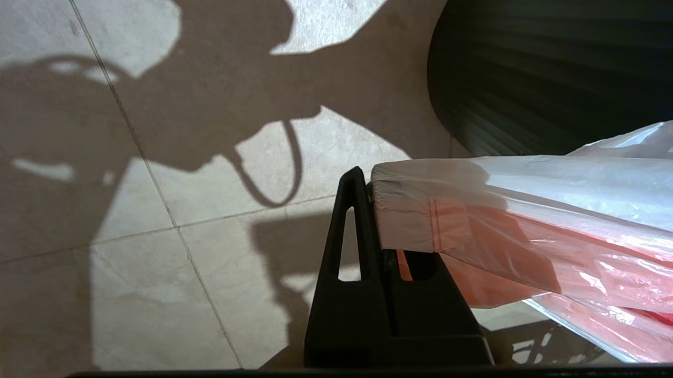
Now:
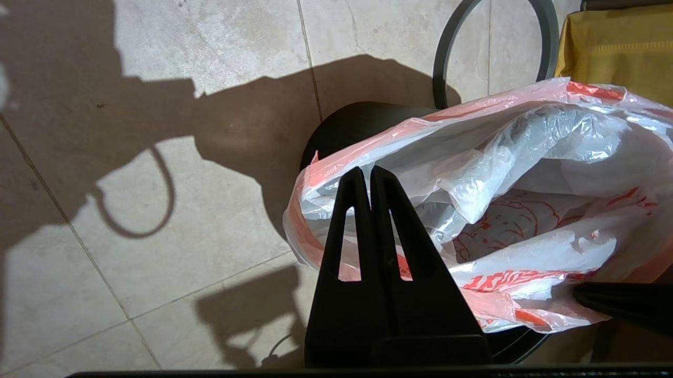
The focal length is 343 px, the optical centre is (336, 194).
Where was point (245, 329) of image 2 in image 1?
[304, 271]
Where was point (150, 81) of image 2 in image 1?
out of view
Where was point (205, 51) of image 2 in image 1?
out of view
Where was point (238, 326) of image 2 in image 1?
[295, 265]
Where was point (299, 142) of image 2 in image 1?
[420, 31]
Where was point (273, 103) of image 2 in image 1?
out of view
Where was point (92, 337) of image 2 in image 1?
[135, 237]
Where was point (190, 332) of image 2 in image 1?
[241, 258]
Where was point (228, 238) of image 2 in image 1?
[300, 152]
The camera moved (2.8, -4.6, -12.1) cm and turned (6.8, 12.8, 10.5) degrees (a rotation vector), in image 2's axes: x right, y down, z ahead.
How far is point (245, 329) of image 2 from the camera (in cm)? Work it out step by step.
In image 1: (304, 271)
Lens distortion: small
Corrected for the turn = (304, 271) rotated by (-6.8, -12.8, -10.5) degrees = (241, 332)
Parallax in x = 241 - 245 = -4 px, too small to triangulate
Estimated depth ≈ 51.3 cm
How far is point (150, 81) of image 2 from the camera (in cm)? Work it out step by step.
In image 1: out of view, so can't triangulate
Estimated depth ≈ 35.3 cm
